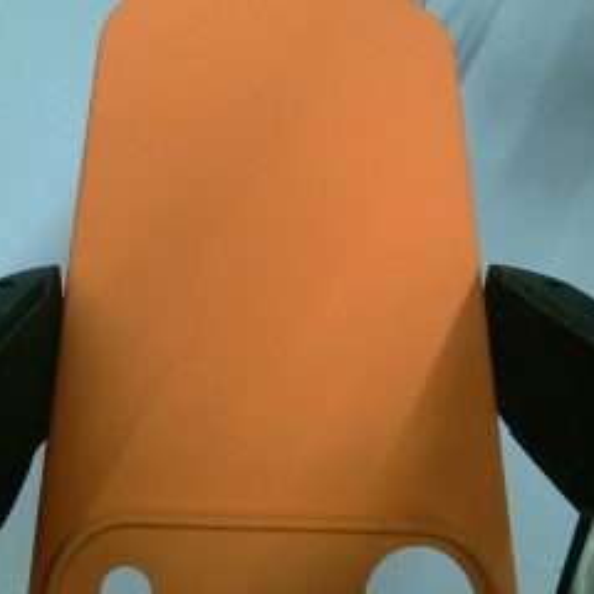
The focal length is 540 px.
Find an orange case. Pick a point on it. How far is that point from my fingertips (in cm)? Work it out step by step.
Where the fingertips would meet: pixel (285, 306), depth ~ 11.2 cm
Orange case: pixel (275, 439), depth ~ 8.2 cm
Forward = object depth - fingertip depth = 8.2 - 11.2 = -3.0 cm
Right of the fingertips ~ -0.4 cm
Down from the fingertips ~ 2.0 cm
Straight-line distance = sqrt(forward**2 + right**2 + down**2) = sqrt((-3.0)**2 + (-0.4)**2 + 2.0**2) = 3.6 cm
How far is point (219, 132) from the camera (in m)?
0.094
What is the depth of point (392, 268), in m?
0.089
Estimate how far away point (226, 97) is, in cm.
9.7
